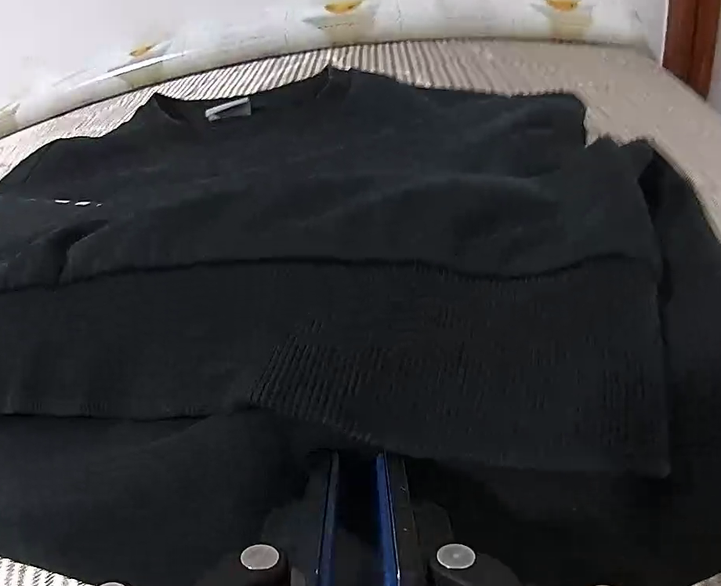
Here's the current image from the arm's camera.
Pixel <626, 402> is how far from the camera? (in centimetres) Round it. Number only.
9
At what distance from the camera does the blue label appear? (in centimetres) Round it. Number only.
Not in frame.
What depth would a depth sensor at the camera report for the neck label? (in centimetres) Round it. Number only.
34
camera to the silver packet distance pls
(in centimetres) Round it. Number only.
Can't see any silver packet.
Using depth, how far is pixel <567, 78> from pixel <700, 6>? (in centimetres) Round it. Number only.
28
